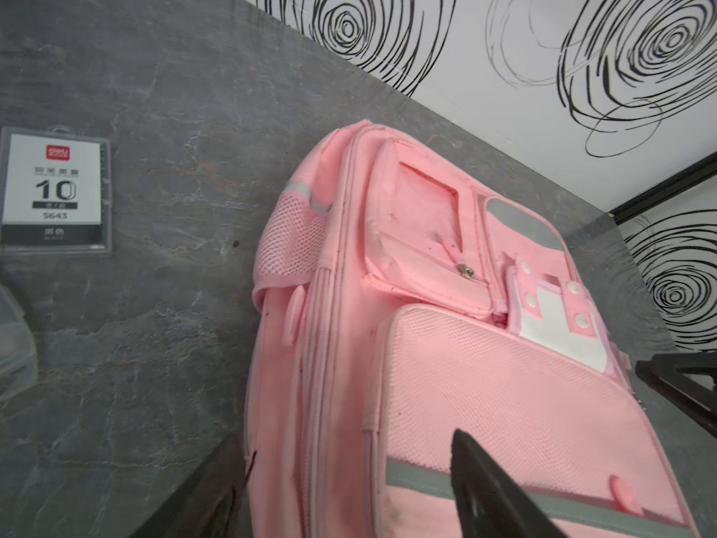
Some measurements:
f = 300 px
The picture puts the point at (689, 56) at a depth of 0.505 m.
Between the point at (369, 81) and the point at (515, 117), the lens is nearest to the point at (369, 81).
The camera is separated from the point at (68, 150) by 0.205 m.
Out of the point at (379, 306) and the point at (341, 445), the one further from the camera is the point at (379, 306).
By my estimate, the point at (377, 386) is 0.158 m from the camera.
